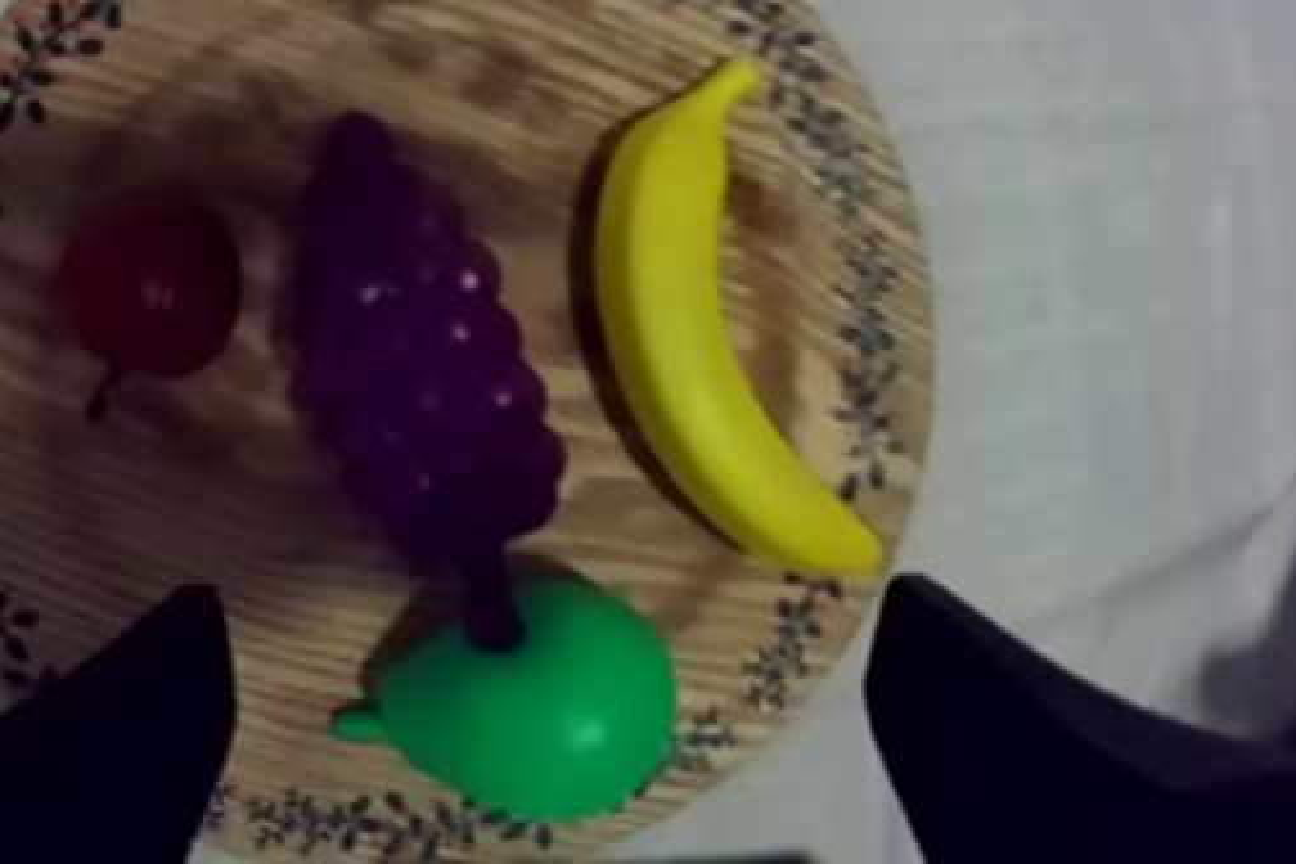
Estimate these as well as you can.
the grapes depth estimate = 22.9 centimetres.
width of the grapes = 5.6 centimetres.
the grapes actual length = 13.7 centimetres.
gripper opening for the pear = 7.1 centimetres.
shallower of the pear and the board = The pear.
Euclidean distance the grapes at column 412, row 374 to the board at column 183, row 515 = 9.7 centimetres.
